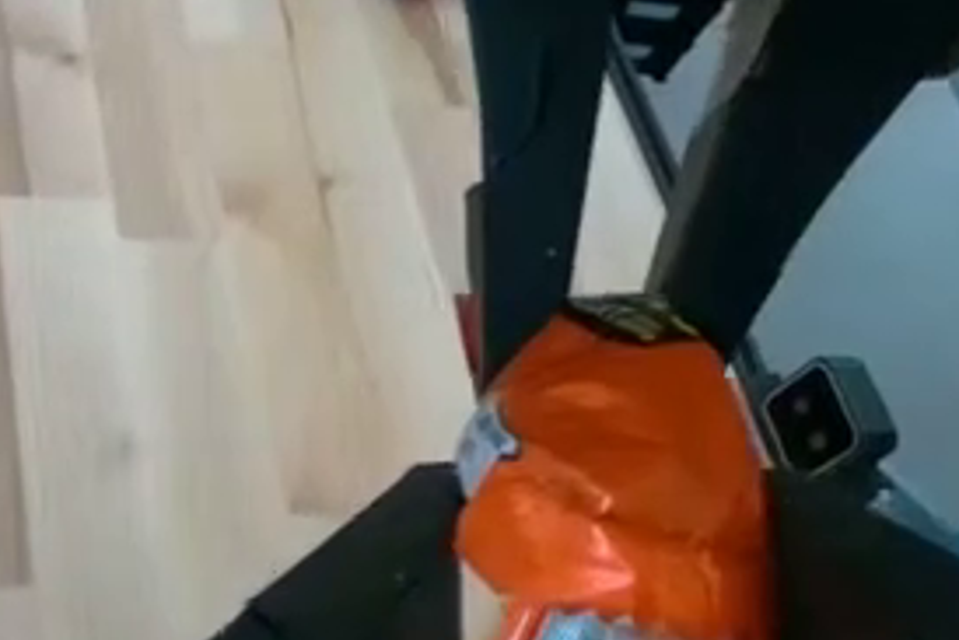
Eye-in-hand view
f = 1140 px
position of the orange-wrapped candy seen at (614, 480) wrt camera, x right, y down, z forward, units inches?
Answer: (0.4, 0.6, 4.0)
